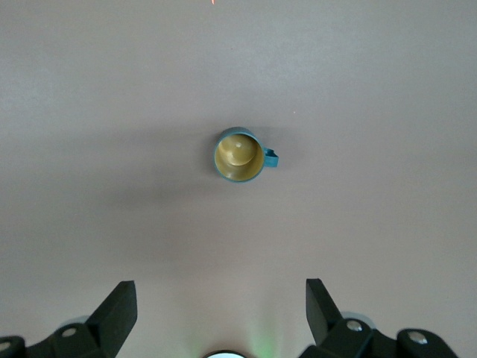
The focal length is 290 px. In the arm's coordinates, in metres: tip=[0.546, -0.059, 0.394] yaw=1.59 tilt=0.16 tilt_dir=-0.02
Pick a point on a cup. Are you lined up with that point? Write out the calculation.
Cup: at (241, 156)
Spot straight below the gripper: (233, 154)
Offset right in the image: about 0.015 m
Offset up in the image: about -0.005 m
Image right, in the arm's axes = (cos(yaw), sin(yaw)) = (cos(1.59), sin(1.59)) = (-0.019, 1.000)
Image up, in the arm's axes = (-sin(yaw), cos(yaw)) = (-1.000, -0.019)
Move = offset right * image right + offset up * image up = 0.015 * (-0.019, 1.000) + (-0.005) * (-1.000, -0.019) = (0.005, 0.015) m
Target = tip + move = (0.546, -0.059) + (0.005, 0.015) = (0.551, -0.044) m
Distance to move = sqrt(0.005^2 + 0.015^2) = 0.016 m
Lined up (within 0.02 m)? 0.016 < 0.02, so yes
